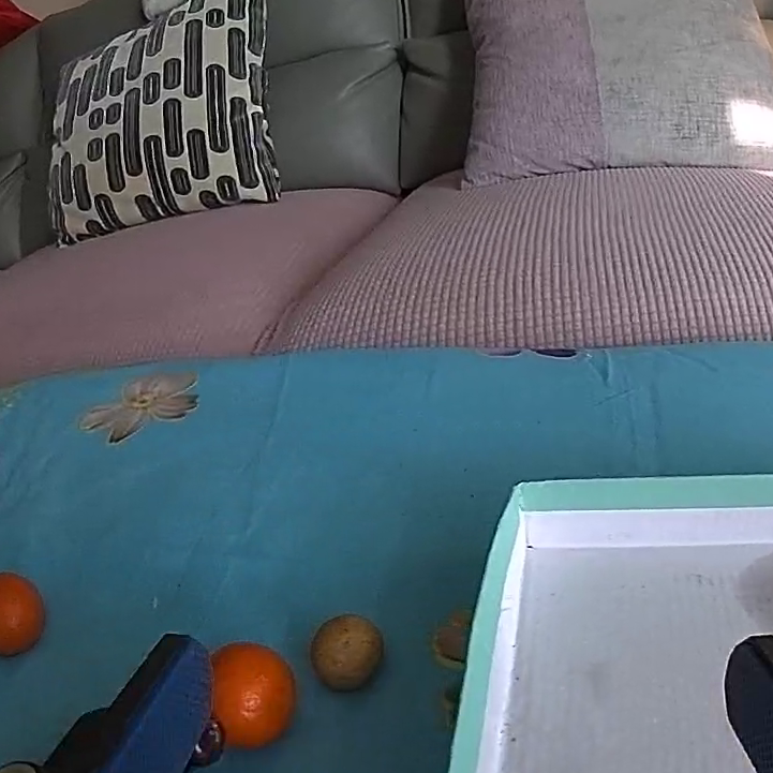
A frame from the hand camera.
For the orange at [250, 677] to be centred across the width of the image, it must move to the right.
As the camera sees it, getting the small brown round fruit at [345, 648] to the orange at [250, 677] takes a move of 29 millimetres to the left, 6 millimetres down and 17 millimetres back.
